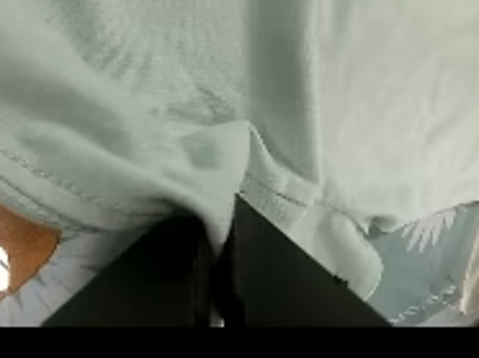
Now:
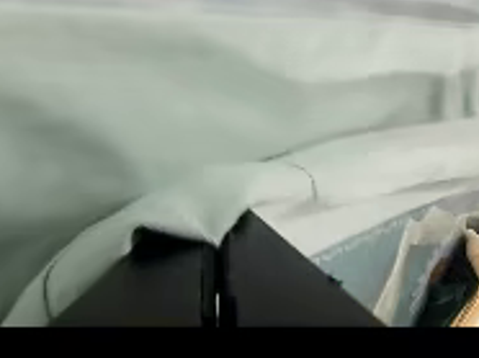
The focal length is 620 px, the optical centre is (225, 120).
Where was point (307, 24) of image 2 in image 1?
out of view
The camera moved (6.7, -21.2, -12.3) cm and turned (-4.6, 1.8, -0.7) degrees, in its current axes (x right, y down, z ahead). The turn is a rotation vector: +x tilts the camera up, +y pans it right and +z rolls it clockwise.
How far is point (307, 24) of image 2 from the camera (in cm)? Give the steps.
Match in image 1: out of view, so can't triangulate
Depth: about 32.9 cm
